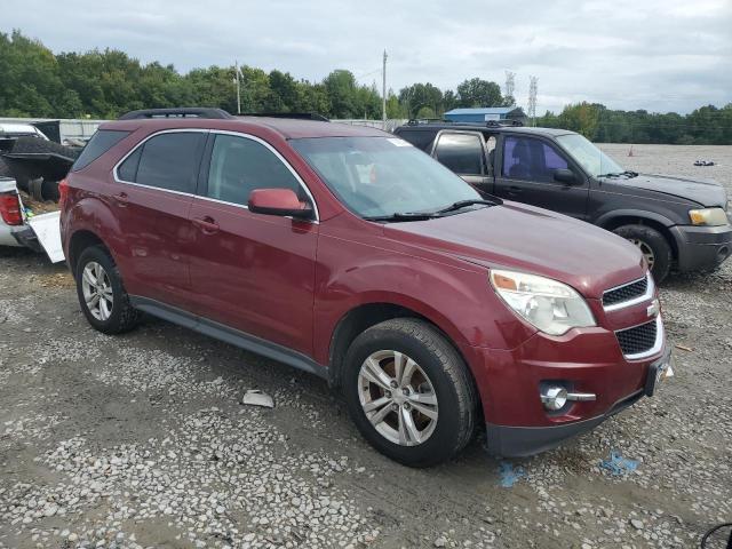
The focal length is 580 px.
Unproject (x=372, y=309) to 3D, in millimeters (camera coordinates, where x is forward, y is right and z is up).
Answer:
(3207, 35, -193)

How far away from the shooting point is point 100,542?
2.56 metres

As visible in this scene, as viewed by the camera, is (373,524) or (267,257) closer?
(373,524)

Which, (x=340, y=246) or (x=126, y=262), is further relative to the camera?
(x=126, y=262)

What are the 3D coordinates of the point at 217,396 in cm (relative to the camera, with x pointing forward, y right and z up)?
(393, -100, -82)

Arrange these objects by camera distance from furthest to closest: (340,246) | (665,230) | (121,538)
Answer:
(665,230), (340,246), (121,538)

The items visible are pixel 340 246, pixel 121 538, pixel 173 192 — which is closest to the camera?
pixel 121 538

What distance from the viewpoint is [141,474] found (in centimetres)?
305

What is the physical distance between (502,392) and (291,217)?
1.58 metres

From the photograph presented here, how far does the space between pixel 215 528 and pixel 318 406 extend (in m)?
1.24

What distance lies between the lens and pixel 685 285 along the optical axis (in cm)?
691

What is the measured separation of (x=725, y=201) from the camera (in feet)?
22.1

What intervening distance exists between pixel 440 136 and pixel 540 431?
5.65 m

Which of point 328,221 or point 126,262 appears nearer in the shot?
point 328,221

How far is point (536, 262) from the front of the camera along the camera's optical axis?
286 centimetres

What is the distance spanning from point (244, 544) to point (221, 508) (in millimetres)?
290

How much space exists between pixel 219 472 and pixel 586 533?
1.85 m

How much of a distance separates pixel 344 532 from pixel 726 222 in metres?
5.90

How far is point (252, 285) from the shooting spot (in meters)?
3.63

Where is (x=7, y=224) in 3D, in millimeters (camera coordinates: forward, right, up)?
(6449, -3989, 554)

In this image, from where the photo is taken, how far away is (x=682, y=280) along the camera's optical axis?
280 inches

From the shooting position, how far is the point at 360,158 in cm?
387

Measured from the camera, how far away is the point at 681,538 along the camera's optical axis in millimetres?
2648
